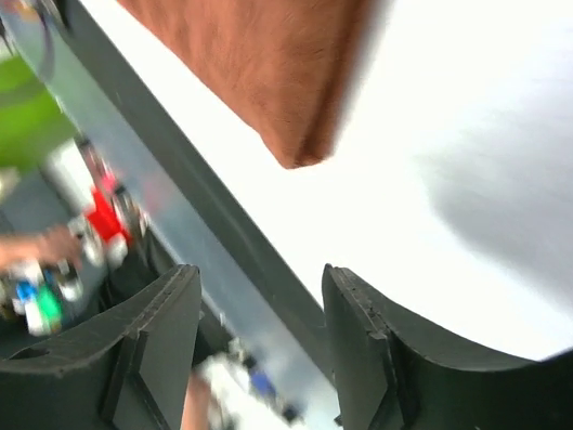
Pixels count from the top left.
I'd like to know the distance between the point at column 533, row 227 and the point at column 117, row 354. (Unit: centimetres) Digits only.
11.6

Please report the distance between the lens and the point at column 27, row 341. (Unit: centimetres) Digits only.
97.1

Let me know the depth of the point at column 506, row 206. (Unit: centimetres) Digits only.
12.9

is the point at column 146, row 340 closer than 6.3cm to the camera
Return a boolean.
False

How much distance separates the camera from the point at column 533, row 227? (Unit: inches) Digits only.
5.0

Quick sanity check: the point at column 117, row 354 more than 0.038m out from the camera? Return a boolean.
True

